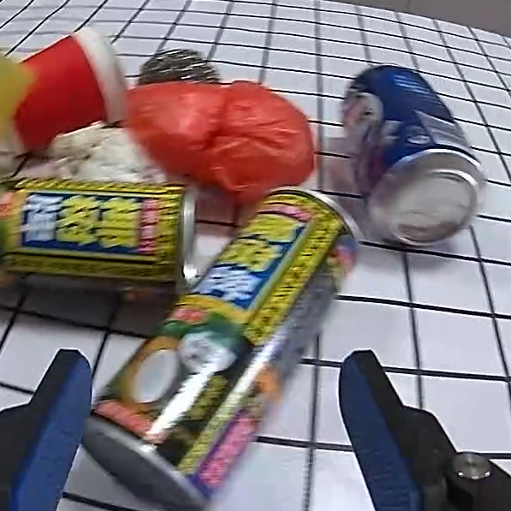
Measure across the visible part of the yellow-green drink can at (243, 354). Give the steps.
Actual span ≈ 4.6 cm
Edges: (172, 309), (286, 382)
Span in pixels = sqrt((286 - 172)^2 + (382 - 309)^2) = 135 px
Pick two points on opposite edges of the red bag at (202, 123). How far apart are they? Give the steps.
Actual span ≈ 10.2 cm
Edges: (130, 87), (309, 177)
Span in pixels = sqrt((309 - 130)^2 + (177 - 87)^2) = 200 px
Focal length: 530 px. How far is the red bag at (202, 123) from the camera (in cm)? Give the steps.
Distance from the camera = focal length * actual span / span in pixels = 530 * 10.2 / 200 = 27.0 cm
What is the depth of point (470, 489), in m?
0.066
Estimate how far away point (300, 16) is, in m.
0.499
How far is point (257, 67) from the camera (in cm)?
40.8
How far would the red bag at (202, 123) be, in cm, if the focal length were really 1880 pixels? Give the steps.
Distance from the camera = focal length * actual span / span in pixels = 1880 * 10.2 / 200 = 95.9 cm
